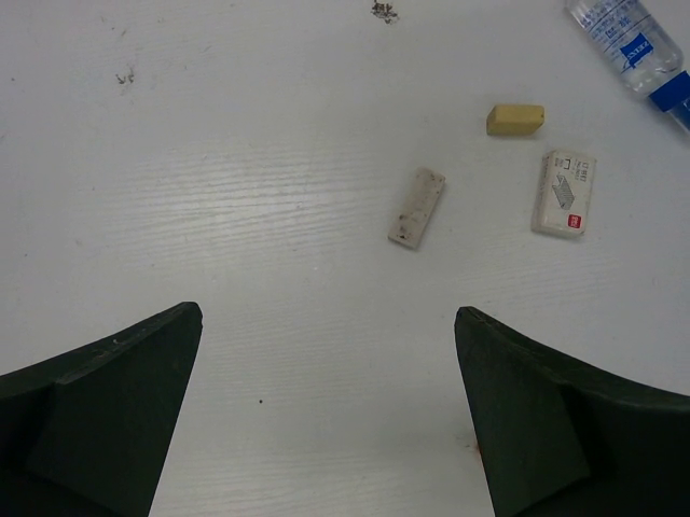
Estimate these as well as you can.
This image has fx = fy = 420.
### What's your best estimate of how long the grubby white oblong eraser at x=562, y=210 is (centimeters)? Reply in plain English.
Judging from the image, the grubby white oblong eraser at x=562, y=210 is about 5.7 centimeters long.

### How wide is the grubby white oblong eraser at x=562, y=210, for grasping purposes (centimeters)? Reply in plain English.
A gripper closing on the grubby white oblong eraser at x=562, y=210 needs an opening of about 3.3 centimeters.

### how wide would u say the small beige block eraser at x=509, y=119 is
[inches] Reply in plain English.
To grasp the small beige block eraser at x=509, y=119, the gripper must open about 0.8 inches.

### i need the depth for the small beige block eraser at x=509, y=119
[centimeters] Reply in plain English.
Along the camera's viewing axis, the small beige block eraser at x=509, y=119 is 27.7 centimeters out.

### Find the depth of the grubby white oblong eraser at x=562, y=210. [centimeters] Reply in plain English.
The z-distance from the camera to the grubby white oblong eraser at x=562, y=210 is 27.6 centimeters.

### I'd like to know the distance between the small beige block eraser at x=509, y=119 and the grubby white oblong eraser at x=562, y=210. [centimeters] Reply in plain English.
As the crow flies, the small beige block eraser at x=509, y=119 to the grubby white oblong eraser at x=562, y=210 is 7.0 centimeters.

